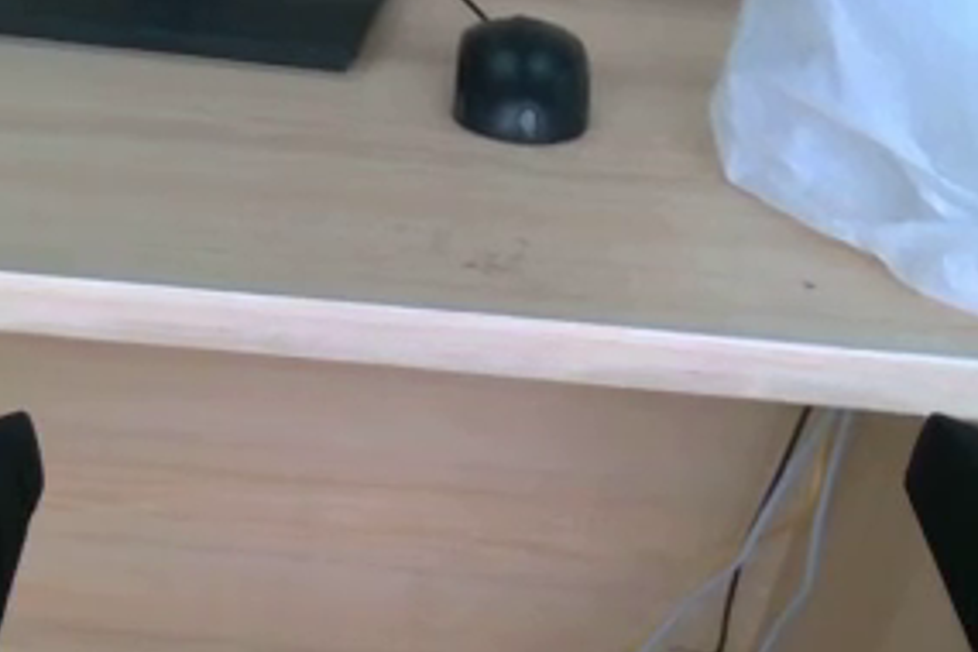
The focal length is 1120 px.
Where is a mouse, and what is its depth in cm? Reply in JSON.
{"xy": [519, 63], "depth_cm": 39.6}
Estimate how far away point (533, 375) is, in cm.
30.5
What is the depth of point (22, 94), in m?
0.401
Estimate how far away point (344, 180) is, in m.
0.361
